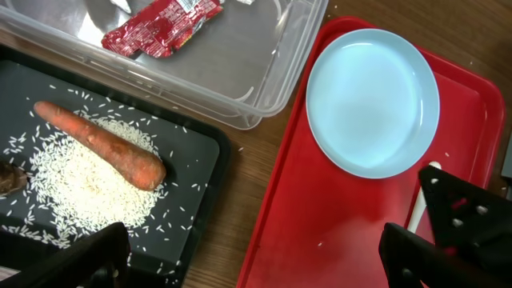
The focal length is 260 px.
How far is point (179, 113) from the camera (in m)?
0.29
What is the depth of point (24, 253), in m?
0.26
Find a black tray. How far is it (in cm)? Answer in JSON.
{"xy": [200, 160], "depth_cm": 29.7}
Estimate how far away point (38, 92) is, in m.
0.27
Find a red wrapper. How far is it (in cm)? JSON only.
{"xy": [160, 23], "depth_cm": 27.4}
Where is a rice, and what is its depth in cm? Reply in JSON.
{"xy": [80, 188], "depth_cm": 27.1}
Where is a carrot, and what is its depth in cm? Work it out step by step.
Position in the image: (101, 144)
Edges: (42, 101), (161, 181)
Span in pixels = √((161 - 42)² + (181 - 101)²) = 143 px
Physical span ≈ 14.5 cm
Distance from the camera = focal length × physical span / span in pixels = 260 × 14.5 / 143 = 26.4 cm
